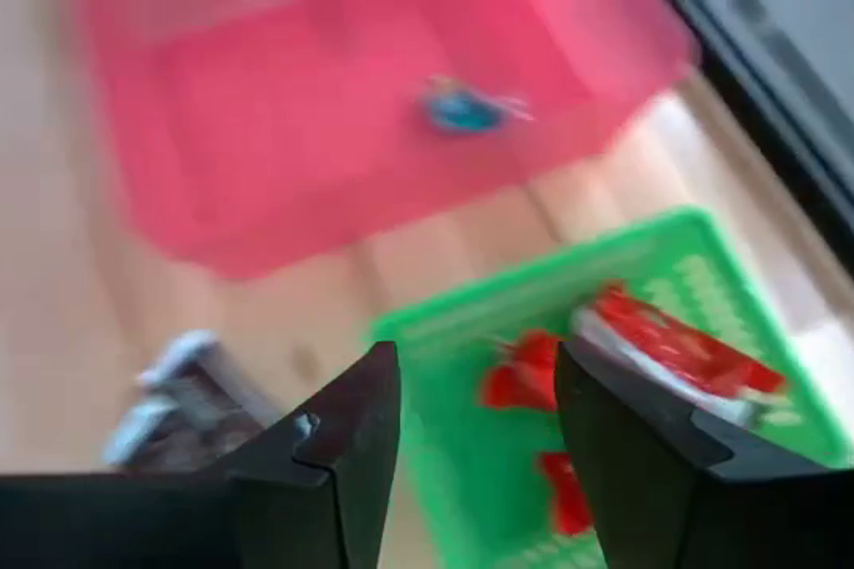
How much left-right adjustment before the fingers are lined up with the pink bin located at 283,155?
Options: 0.096 m left | 0.096 m right
0.096 m left
From where this photo was taken, how far away is the pink bin located at 283,155?
Options: 0.603 m | 0.188 m | 0.277 m | 0.409 m
0.277 m
How far must the end effector move forward until its tips are level with the green basket located at 470,443?
Options: 0.052 m | 0.029 m | 0.094 m | 0.016 m
0.094 m
